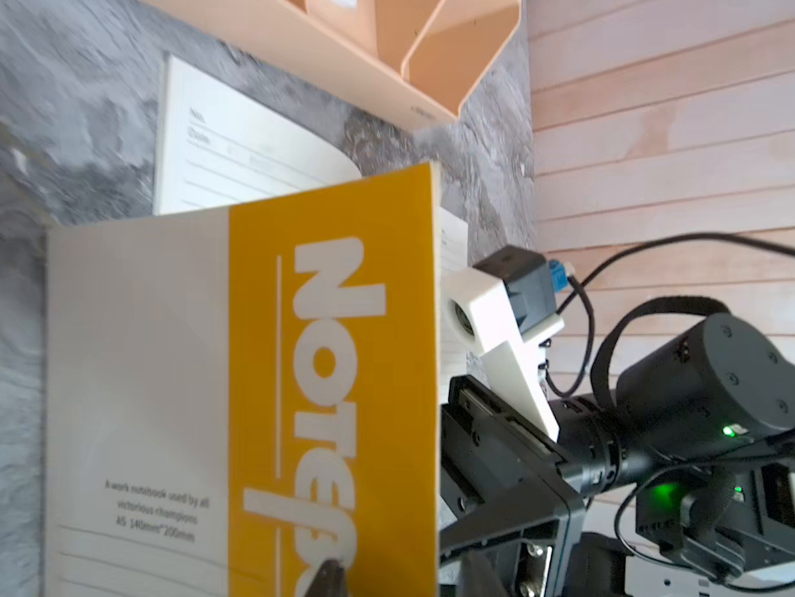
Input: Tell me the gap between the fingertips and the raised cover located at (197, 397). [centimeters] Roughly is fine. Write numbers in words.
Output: Seven centimetres
